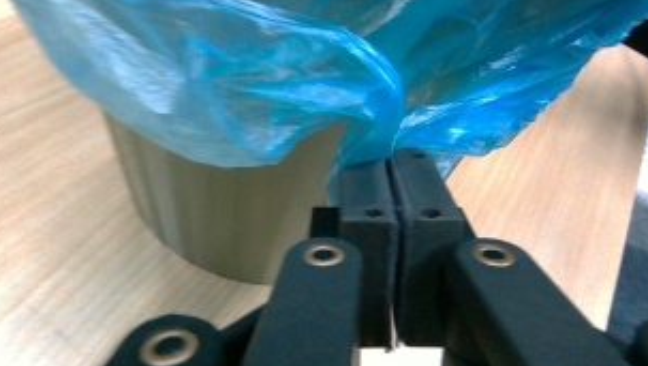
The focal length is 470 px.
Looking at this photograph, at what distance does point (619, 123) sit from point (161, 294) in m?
0.38

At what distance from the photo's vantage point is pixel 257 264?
21.6 cm

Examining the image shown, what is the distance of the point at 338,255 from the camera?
73 mm

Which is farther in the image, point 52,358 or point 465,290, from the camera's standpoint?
point 52,358

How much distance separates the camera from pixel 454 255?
0.07m

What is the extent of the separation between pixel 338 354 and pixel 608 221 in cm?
32.4

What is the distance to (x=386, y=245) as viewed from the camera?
0.264 ft

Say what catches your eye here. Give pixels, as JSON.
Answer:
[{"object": "blue bag", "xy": [236, 71]}]

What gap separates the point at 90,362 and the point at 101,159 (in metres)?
0.11

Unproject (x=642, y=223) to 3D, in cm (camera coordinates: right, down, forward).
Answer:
(83.3, 10.6, 118.5)

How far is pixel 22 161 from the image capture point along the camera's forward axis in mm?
246

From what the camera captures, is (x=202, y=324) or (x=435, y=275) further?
(x=435, y=275)

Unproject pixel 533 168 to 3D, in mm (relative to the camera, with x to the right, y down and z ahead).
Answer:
(151, -11, 328)

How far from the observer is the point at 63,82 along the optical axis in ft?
0.93

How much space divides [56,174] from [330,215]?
208 mm

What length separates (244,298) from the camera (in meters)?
0.23

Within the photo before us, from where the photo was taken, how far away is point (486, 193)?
0.997ft

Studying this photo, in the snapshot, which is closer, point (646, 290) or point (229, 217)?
point (229, 217)
